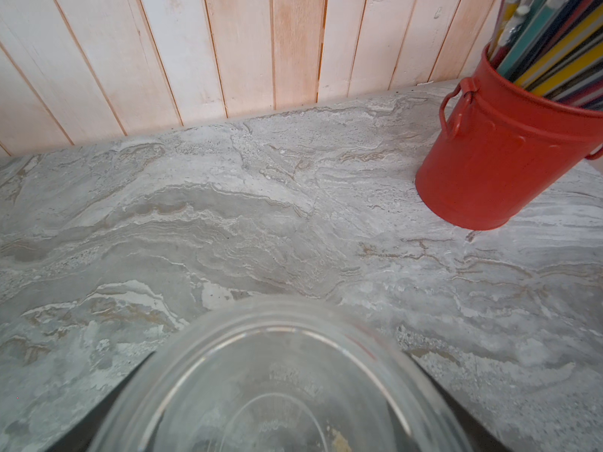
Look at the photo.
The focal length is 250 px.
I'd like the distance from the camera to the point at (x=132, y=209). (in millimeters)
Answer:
241
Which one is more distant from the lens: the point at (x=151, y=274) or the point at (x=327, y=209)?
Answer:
point at (x=327, y=209)
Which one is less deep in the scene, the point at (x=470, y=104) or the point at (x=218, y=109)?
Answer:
point at (x=470, y=104)
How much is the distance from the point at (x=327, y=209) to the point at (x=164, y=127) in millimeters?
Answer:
248
